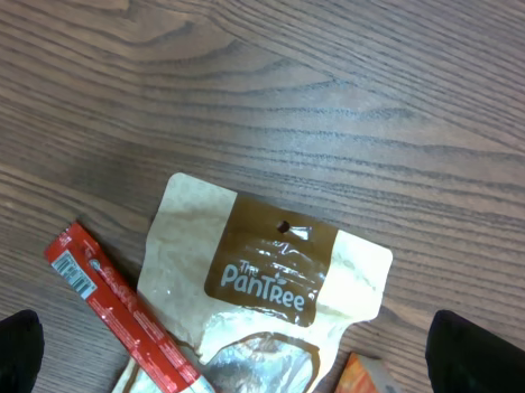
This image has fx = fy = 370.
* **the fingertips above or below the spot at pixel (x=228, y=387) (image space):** above
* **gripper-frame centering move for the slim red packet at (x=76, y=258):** left: 9.7 centimeters, down: 6.2 centimeters
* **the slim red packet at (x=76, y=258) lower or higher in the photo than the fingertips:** higher
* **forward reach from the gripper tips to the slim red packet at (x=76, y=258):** 12.2 centimeters
